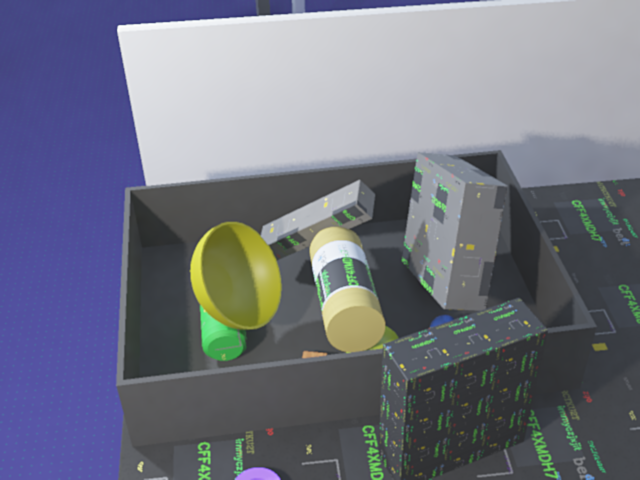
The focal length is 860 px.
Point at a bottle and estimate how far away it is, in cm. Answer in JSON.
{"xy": [346, 290], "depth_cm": 110.8}
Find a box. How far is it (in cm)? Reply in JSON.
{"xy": [459, 390], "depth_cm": 96.7}
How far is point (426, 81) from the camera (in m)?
1.615
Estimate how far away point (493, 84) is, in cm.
163.5
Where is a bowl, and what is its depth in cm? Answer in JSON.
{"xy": [236, 276], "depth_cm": 123.0}
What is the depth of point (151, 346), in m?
1.235
